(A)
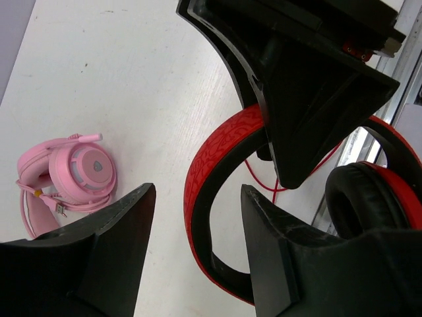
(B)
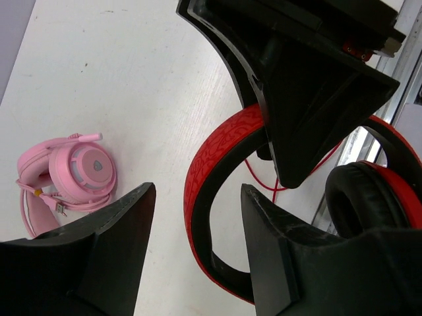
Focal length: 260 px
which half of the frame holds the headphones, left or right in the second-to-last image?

left

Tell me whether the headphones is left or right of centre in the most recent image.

left

